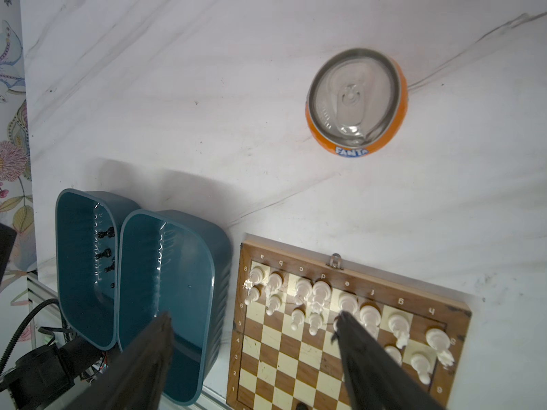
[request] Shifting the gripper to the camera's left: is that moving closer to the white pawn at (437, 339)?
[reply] no
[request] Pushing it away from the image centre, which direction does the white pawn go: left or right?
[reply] right
